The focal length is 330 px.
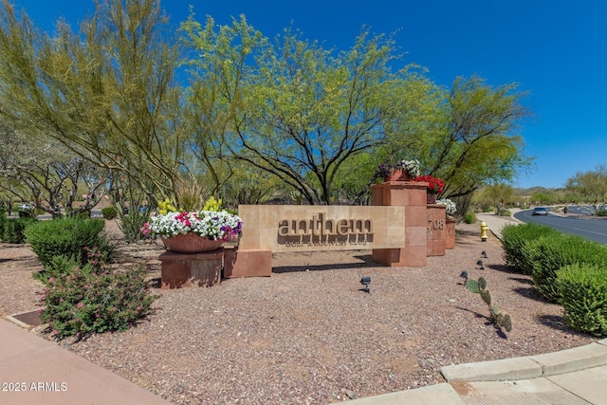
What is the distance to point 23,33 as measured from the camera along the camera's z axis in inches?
258

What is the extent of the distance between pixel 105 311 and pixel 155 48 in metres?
5.69

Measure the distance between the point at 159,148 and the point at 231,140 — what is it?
242 cm

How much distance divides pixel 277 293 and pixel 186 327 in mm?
1849

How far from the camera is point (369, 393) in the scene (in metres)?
2.85

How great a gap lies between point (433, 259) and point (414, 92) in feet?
17.1

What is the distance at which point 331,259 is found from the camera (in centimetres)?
961

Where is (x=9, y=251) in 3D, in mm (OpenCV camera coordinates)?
(-9743, 1637, 10906)

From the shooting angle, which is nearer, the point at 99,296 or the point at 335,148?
the point at 99,296

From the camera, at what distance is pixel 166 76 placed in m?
7.38

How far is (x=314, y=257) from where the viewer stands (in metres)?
9.98

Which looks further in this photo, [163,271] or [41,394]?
[163,271]

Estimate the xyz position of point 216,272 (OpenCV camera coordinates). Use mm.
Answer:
(-1633, 1321, 6184)

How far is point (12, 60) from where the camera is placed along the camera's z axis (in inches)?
253

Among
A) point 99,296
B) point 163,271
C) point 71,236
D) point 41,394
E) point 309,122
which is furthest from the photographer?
point 309,122

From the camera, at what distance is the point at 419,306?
5070 mm

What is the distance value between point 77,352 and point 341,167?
1340 cm

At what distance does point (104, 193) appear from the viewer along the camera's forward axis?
1411 centimetres

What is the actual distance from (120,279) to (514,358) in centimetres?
497

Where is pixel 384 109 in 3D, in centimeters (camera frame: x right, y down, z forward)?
(253, -289, 1023)

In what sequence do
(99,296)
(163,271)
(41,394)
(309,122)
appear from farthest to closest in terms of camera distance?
(309,122) > (163,271) > (99,296) > (41,394)

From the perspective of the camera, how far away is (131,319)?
4.17 metres

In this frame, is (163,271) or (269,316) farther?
(163,271)
